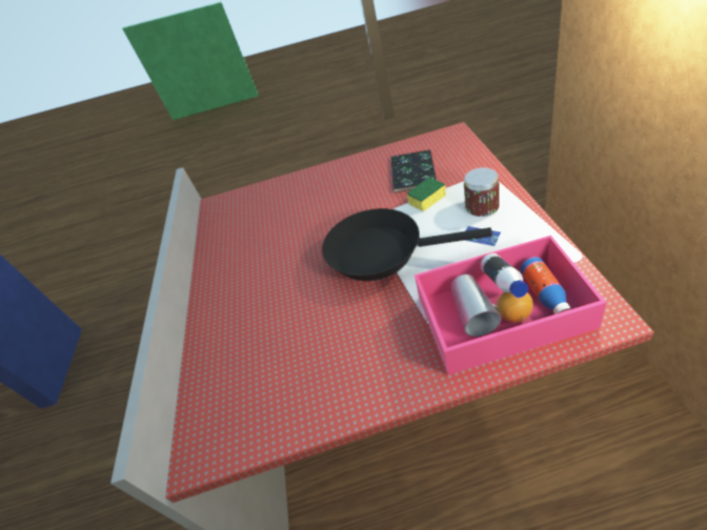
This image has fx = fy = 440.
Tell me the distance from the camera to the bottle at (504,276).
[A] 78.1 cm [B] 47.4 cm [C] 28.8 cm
A
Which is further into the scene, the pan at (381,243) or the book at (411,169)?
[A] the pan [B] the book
B
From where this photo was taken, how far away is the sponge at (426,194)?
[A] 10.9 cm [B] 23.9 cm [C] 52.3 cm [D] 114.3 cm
D
